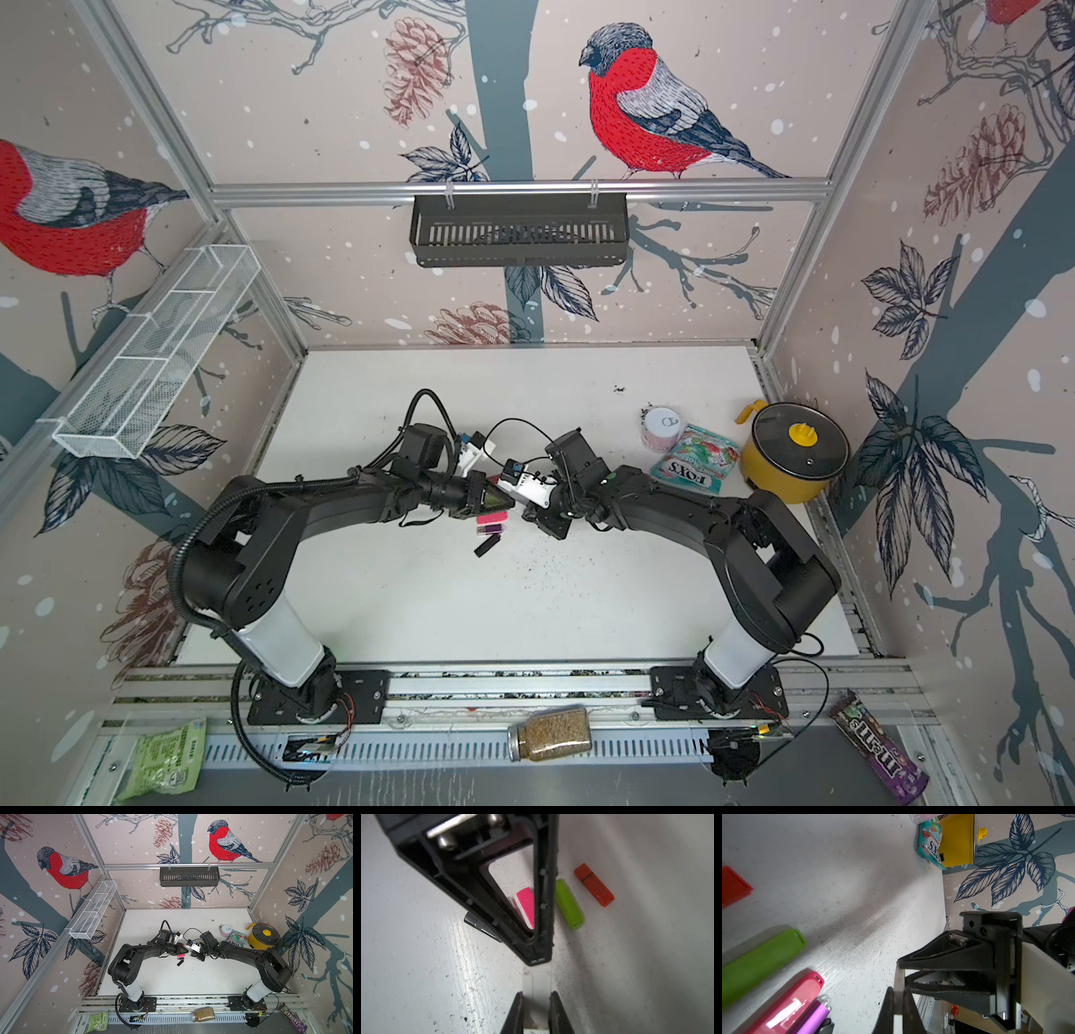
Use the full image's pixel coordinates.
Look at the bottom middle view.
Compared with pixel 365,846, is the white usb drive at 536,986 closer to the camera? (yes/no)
Yes
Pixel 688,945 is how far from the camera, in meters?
0.164 meters
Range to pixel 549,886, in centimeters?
6.2 centimeters
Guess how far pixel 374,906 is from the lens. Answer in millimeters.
176 millimeters
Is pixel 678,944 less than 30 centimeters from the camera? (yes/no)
Yes
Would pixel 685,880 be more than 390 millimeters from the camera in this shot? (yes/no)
No
